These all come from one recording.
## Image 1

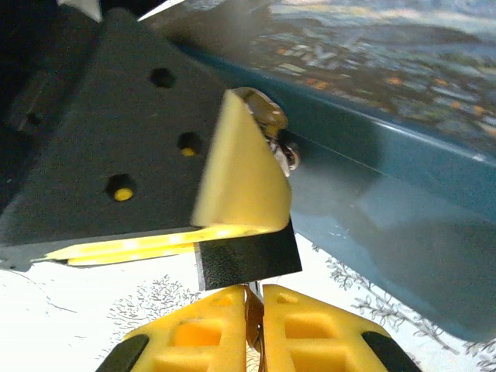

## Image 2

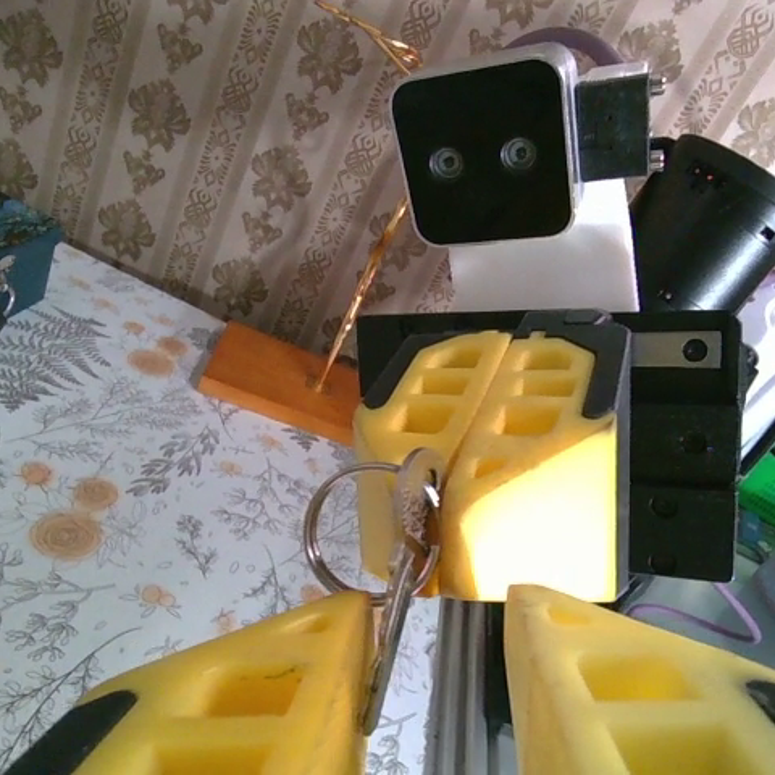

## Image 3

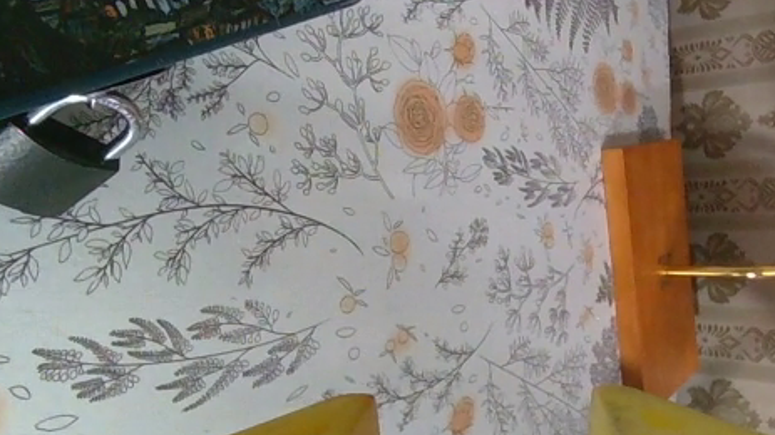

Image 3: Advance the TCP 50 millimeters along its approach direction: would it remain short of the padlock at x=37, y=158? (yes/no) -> Yes.
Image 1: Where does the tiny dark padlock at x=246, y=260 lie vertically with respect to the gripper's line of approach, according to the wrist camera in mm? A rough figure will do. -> Nudge it 16 millimeters up.
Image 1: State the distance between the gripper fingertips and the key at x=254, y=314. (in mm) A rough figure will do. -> I'd put it at 10 millimeters.
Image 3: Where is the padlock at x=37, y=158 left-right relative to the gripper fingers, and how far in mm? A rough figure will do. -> Best guess: 119 millimeters left.
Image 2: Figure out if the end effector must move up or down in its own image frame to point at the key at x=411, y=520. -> Move the hand up.
